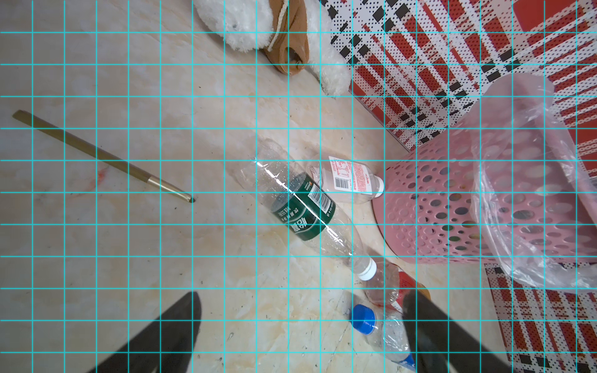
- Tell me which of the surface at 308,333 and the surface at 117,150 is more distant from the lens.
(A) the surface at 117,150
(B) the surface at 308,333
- (B)
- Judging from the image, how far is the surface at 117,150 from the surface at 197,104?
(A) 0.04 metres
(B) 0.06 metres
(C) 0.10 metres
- (C)
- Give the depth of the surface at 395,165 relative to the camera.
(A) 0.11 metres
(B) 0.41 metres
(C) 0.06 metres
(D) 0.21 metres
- (B)
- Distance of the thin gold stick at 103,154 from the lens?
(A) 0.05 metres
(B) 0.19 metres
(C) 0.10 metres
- (B)
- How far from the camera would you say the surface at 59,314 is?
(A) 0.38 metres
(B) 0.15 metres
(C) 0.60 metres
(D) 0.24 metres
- (B)
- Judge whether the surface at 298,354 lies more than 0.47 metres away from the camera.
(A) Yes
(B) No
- (B)
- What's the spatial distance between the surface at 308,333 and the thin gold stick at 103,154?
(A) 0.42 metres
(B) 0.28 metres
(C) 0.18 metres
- (B)
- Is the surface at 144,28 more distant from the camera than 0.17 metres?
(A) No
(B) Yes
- (B)
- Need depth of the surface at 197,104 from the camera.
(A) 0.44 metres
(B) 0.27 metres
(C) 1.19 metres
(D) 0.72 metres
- (B)
